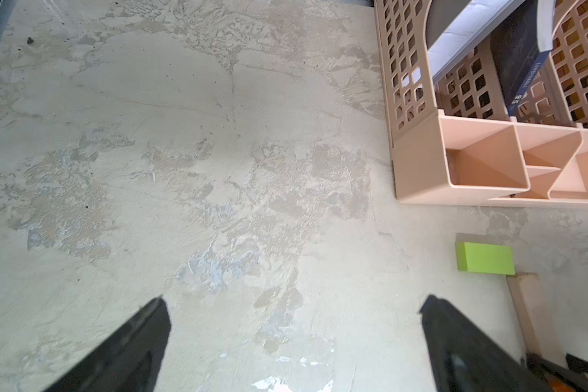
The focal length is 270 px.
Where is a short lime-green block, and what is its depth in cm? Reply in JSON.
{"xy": [480, 258], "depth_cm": 29.8}
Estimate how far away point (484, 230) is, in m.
0.322
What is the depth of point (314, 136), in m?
0.320
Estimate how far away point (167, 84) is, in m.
0.307
